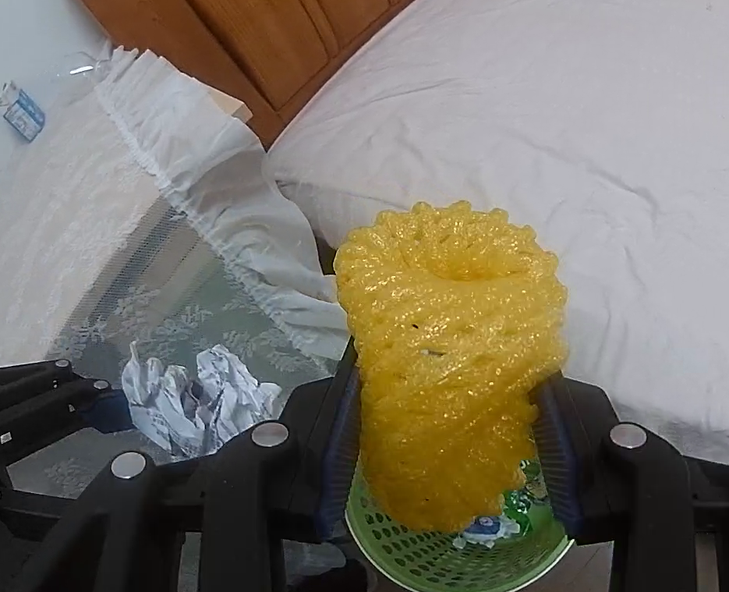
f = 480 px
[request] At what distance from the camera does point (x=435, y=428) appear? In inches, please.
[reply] 3.8
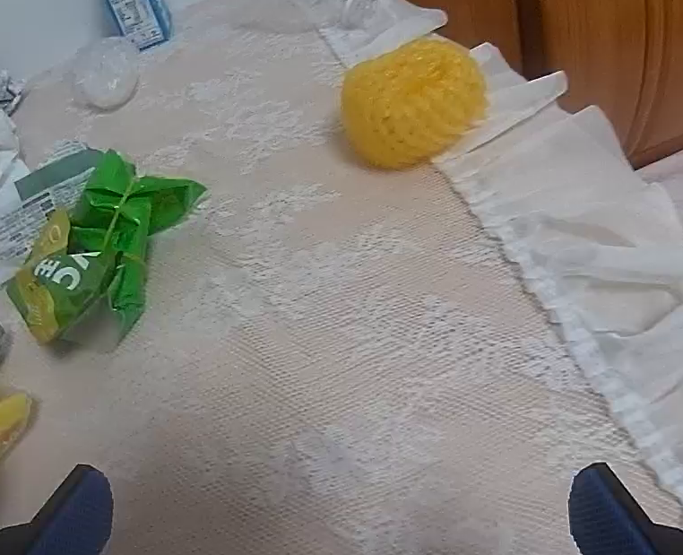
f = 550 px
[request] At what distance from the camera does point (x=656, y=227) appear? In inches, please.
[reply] 8.9
